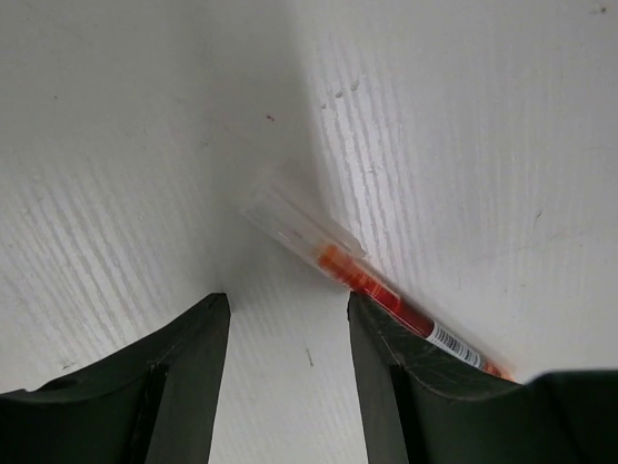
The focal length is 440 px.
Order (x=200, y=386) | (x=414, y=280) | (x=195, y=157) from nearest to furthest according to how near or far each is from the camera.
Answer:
(x=200, y=386), (x=195, y=157), (x=414, y=280)

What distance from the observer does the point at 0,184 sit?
0.123 metres

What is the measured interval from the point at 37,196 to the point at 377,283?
0.367 ft

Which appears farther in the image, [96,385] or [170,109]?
[170,109]

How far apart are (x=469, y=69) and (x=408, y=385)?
10.1 centimetres

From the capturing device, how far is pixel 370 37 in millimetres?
124

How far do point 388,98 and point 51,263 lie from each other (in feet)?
0.379

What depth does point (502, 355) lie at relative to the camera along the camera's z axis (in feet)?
0.595

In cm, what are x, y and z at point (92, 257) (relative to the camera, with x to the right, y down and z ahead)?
(-6.8, 0.8, 13.6)

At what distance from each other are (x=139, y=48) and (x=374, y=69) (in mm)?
65

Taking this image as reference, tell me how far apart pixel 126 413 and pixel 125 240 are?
3.22 inches

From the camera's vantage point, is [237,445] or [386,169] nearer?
[386,169]

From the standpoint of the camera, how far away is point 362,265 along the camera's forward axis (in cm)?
15.3

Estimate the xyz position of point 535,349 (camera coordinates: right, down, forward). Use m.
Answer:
(0.096, 0.050, 0.183)

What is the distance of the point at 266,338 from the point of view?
0.159m

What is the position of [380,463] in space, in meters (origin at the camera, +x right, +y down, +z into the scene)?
(0.015, 0.048, 0.087)

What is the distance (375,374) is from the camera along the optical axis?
94 mm

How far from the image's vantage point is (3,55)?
0.365 ft

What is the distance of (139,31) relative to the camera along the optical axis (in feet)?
0.375

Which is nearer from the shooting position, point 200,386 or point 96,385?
point 96,385

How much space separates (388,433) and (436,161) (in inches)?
3.58

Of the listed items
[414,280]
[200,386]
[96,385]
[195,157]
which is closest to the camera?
[96,385]

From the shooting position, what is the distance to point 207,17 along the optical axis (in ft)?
0.379
